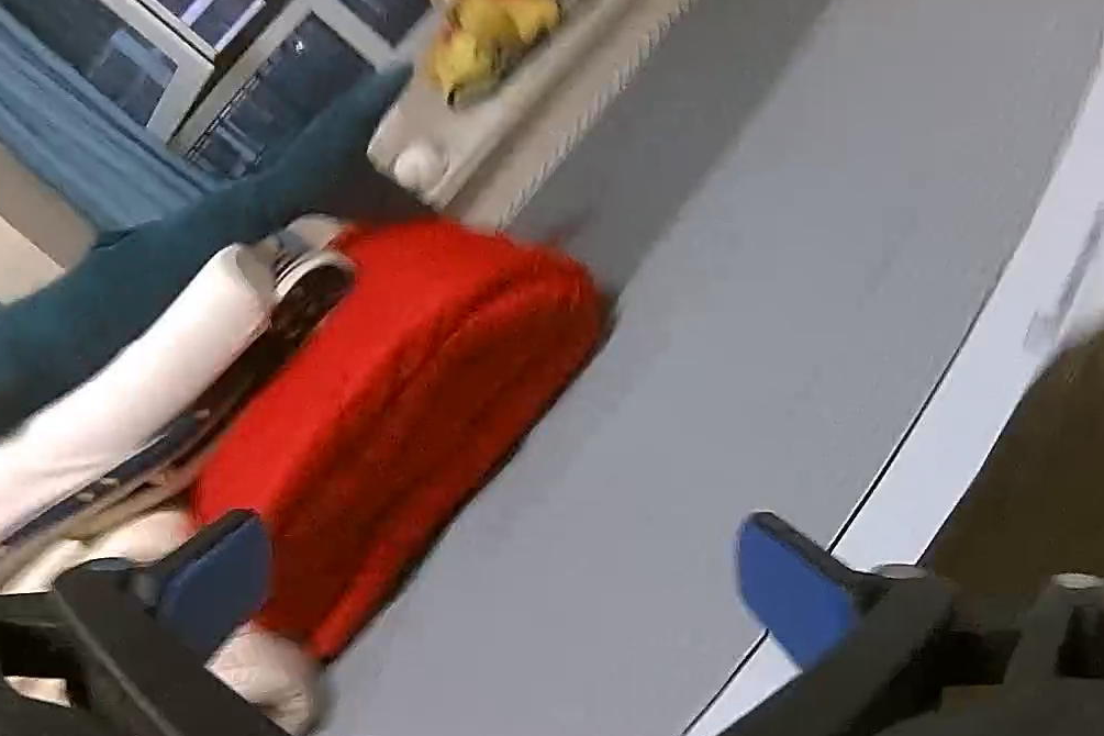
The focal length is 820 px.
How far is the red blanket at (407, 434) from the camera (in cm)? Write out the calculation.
Physical size ≈ 26.0 cm
Edges: (303, 347), (474, 490)
Size in the image = √((474 - 303)² + (490 - 347)²) = 223 px
Depth = focal length · physical size / size in the image = 820 · 26.0 / 223 = 95.6 cm
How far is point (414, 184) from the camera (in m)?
1.48
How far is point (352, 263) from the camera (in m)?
1.02
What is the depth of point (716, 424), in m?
0.73
